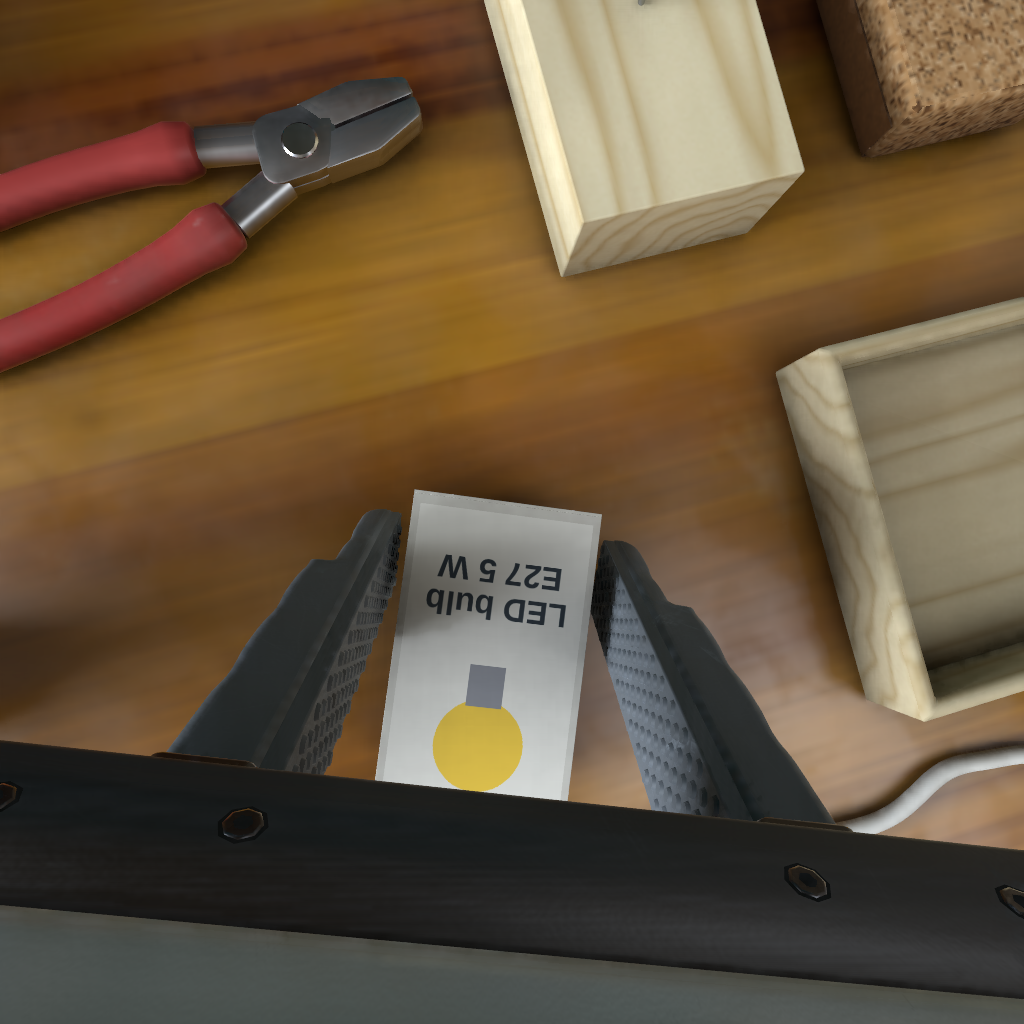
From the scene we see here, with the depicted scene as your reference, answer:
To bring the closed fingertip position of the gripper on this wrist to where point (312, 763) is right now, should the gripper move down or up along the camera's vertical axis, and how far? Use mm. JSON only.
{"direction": "down", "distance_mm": 26}

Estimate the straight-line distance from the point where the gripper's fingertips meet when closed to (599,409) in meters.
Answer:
0.065

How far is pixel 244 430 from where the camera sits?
219 mm

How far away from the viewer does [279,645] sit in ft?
0.388

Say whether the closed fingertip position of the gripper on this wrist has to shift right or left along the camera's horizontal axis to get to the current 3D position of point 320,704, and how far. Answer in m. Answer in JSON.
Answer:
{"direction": "left", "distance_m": 0.027}

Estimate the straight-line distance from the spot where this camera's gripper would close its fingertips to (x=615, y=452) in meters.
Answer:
0.058

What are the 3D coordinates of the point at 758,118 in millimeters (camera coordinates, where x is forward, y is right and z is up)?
(196, 73, 117)

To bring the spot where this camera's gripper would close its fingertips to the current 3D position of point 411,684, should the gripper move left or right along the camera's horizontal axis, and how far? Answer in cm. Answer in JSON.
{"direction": "left", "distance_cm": 2.1}

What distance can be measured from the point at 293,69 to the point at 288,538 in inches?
6.30

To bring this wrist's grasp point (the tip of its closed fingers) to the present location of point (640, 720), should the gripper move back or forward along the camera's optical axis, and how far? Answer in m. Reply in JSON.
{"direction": "back", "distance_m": 0.066}

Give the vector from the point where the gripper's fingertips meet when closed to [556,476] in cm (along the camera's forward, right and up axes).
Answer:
(1.9, 2.0, 2.8)

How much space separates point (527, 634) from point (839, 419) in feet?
0.393

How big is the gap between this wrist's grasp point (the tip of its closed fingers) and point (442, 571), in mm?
38

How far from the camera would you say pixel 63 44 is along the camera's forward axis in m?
0.220

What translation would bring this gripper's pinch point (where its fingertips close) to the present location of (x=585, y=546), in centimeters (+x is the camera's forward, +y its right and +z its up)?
(-3.2, 2.4, 0.6)

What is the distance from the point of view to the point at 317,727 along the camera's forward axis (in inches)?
4.25

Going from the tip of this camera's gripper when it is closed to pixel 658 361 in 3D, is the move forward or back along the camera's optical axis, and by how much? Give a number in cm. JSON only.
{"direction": "forward", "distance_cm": 2.4}

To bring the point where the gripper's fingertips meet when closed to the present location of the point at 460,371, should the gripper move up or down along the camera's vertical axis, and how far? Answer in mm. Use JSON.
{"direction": "up", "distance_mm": 63}

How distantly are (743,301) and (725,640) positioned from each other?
0.393 ft

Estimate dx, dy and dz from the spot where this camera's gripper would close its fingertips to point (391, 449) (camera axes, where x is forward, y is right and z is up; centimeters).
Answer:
(1.5, -3.6, 3.6)
